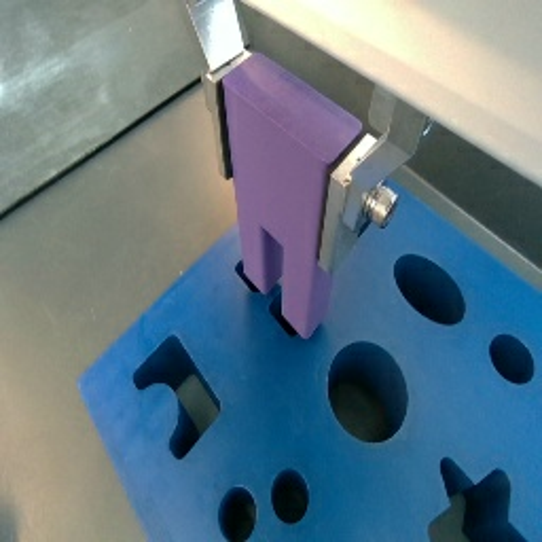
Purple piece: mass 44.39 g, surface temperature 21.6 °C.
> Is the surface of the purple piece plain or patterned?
Plain, solid purple
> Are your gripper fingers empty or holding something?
Your gripper fingers are holding a purple piece.
> Distance of the block near x=288, y=191 from the lens? [meters] Answer in JSON.
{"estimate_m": 0.128}
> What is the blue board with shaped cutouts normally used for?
Fitting matching shaped pieces into holes
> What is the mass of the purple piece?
The purple piece has a mass of 44.39 g.
